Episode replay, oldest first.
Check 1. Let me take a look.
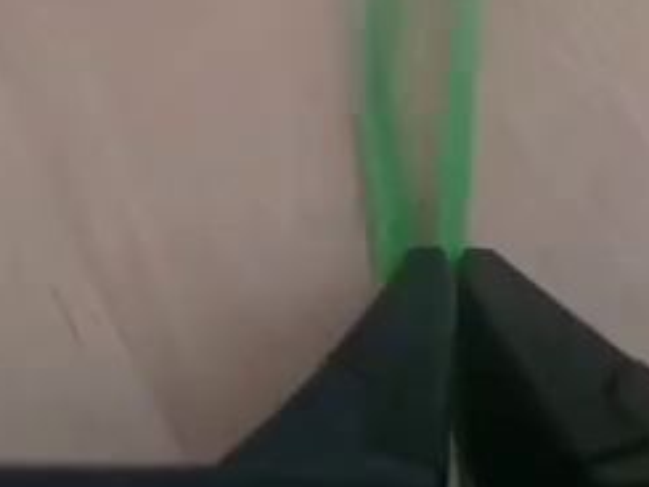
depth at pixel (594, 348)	3 inches
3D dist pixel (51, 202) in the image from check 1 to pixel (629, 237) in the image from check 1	3 inches
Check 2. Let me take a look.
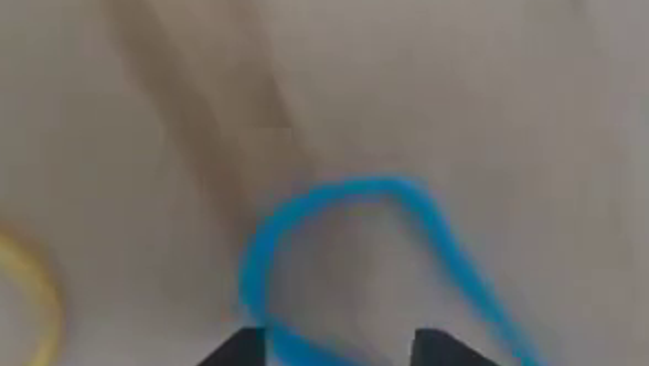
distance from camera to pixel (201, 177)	4 inches
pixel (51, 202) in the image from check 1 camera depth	4 inches
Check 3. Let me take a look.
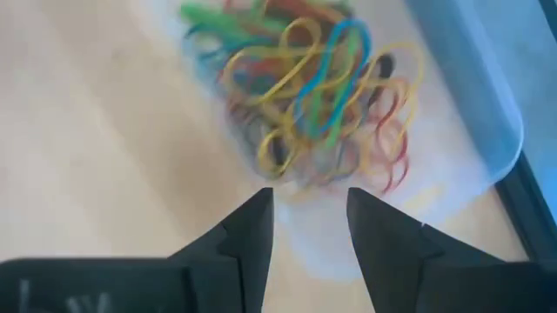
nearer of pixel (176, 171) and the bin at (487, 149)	Pixel (176, 171)
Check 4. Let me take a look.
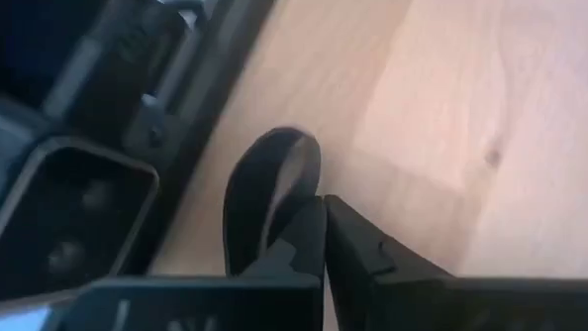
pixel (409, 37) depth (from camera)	4 inches
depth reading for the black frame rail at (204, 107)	4 inches
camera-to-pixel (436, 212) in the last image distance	4 inches
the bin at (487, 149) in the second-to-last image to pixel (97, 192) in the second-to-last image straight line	12 inches
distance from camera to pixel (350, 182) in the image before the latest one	9 inches
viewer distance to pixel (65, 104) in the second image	4 inches
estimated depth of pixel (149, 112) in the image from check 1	4 inches
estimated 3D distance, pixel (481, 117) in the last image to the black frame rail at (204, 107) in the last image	4 inches
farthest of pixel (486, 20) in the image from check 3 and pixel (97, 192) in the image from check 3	Pixel (486, 20) in the image from check 3
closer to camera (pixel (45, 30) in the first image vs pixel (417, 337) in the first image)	Pixel (417, 337) in the first image
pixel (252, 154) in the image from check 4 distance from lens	4 inches
